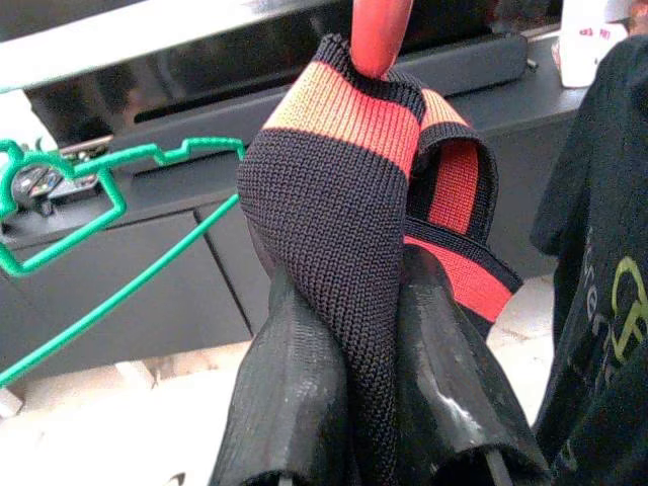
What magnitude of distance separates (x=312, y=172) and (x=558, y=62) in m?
0.838

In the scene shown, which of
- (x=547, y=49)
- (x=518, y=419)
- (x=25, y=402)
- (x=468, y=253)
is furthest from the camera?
(x=25, y=402)

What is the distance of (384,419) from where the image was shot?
0.063 meters

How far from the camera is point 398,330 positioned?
66 mm

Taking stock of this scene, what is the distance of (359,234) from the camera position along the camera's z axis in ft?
0.218

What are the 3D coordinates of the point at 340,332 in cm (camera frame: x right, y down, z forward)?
(0.2, 1.4, 6.4)

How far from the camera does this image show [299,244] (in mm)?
67

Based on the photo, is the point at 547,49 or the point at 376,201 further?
the point at 547,49

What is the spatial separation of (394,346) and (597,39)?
74.1 centimetres

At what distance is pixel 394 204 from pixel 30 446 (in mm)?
1236

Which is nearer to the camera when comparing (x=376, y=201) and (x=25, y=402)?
(x=376, y=201)

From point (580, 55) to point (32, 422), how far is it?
4.596ft

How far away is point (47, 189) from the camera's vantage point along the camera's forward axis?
0.802 metres

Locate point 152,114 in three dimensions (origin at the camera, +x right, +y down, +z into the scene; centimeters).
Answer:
(-37.1, -27.0, 85.5)

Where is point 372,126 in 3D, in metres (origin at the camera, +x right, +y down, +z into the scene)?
(0.008, -0.022, 0.075)

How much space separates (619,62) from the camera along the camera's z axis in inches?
10.18

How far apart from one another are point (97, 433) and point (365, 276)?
44.34 inches

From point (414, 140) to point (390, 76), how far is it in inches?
0.53

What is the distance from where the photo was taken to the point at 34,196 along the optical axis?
2.609ft

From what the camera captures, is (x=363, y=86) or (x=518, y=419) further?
(x=363, y=86)

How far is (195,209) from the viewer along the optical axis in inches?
26.25

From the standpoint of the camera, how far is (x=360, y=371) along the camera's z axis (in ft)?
0.209

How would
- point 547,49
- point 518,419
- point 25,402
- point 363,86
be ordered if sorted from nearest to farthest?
1. point 518,419
2. point 363,86
3. point 547,49
4. point 25,402
